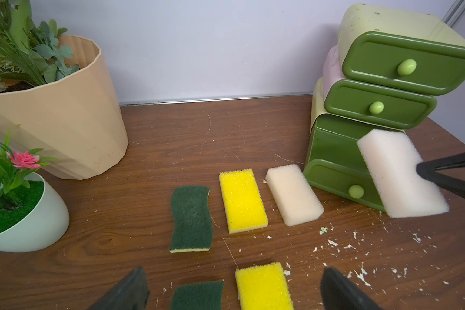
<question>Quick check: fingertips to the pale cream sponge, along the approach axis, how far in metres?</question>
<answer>0.144 meters</answer>
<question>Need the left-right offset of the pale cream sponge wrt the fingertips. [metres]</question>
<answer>right by 0.218 meters</answer>
